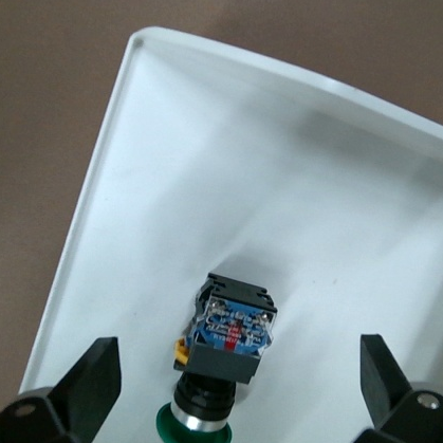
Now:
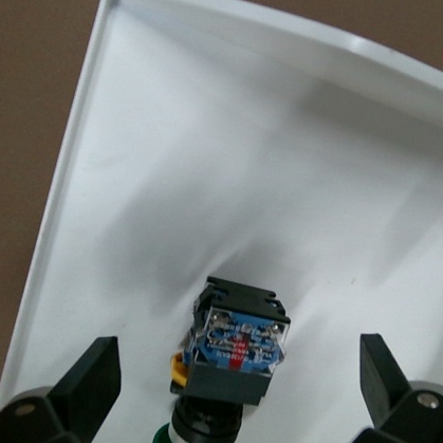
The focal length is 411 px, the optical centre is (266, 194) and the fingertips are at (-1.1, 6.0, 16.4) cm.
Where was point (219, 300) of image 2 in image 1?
[217, 291]
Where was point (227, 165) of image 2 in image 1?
[230, 179]
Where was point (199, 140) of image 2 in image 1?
[207, 157]
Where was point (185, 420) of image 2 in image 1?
[185, 394]
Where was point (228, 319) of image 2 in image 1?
[225, 307]
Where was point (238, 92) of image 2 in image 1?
[241, 118]
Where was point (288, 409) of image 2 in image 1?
[275, 389]
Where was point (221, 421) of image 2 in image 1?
[216, 396]
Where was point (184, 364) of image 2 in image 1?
[186, 346]
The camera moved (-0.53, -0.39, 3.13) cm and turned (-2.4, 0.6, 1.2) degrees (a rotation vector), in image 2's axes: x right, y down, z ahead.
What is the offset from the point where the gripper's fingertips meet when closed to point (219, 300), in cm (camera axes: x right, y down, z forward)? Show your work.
Same point in image 1: (217, 291)
Lens distortion: small
With the camera's turn undone = (217, 291) rotated by (2.4, -0.6, -1.2) degrees = (215, 274)
Disparity in y = 274 - 300 = -26 px
Pixels from centre = 274 - 194 = 80 px
Depth = (focal length * move down - pixels from centre * move ahead) / disparity = (411 * (-0.39) - 80 * 3.13) / (-26) = (-160.29 - 250.4) / (-26) = -410.69 / (-26) = 15.8 cm
Right of the camera = (x - centre x) * depth / focal length = (219 - 266) * 15.8 / 411 = -1.8 cm
Down from the camera = (y - centre y) * depth / focal length = (300 - 194) * 15.8 / 411 = 4.1 cm
From the fingertips = (right, down, depth) - fingertips = (-1.8, 4.1, 15.8) - (-1.1, 6.0, 16.4) = (-0.7, -1.9, -0.6) cm
Is that point where the fingertips would close? no
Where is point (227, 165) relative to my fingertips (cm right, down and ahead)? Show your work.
Same point in image 1: (230, 179)
Lens distortion: small
With the camera's turn undone = (230, 179) rotated by (2.4, -0.6, -1.2) degrees = (225, 163)
Disparity in x = 225 - 227 = -2 px, too small to triangulate
Depth by eye ≈ 16.7 cm
Right of the camera = (x - centre x) * depth / focal length = (227 - 266) * 16.7 / 411 = -1.6 cm
Down from the camera = (y - centre y) * depth / focal length = (165 - 194) * 16.7 / 411 = -1.2 cm
From the fingertips = (right, down, depth) - fingertips = (-1.6, -1.2, 16.7) - (-1.1, 6.0, 16.4) = (-0.5, -7.2, 0.3) cm
Is that point where the fingertips would close? no
